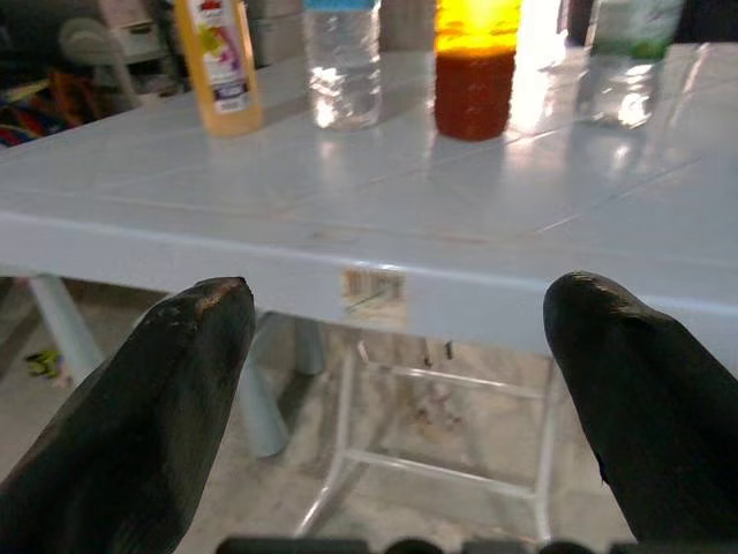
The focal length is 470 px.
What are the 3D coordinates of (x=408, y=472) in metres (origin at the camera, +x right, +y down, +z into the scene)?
(0.067, 0.367, 0.894)

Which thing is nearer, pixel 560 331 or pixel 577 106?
pixel 560 331

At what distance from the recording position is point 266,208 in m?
0.285

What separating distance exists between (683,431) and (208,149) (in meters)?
0.392

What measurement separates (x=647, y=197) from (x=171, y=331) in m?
0.256

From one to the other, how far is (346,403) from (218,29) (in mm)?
801

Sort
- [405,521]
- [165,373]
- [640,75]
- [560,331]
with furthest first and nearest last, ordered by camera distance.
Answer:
[405,521]
[640,75]
[560,331]
[165,373]

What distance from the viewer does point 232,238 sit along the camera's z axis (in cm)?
25.3

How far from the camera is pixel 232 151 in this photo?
0.383m

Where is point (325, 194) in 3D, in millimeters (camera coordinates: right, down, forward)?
(-29, -51, 297)

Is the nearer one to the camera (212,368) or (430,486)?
(212,368)

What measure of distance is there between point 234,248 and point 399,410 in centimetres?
85.8

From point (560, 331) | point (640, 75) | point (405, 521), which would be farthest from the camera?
point (405, 521)

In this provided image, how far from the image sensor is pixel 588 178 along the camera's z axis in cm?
28.2

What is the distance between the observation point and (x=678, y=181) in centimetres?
26.7

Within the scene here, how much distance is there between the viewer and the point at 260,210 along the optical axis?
0.932 feet

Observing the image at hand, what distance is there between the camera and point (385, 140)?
0.379 m

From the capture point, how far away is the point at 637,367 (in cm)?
7.1

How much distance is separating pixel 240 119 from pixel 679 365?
408 mm

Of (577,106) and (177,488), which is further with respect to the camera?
(577,106)

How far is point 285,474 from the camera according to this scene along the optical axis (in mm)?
927

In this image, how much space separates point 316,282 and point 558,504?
766mm

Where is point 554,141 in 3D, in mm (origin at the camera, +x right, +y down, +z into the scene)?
(126, -94, 334)
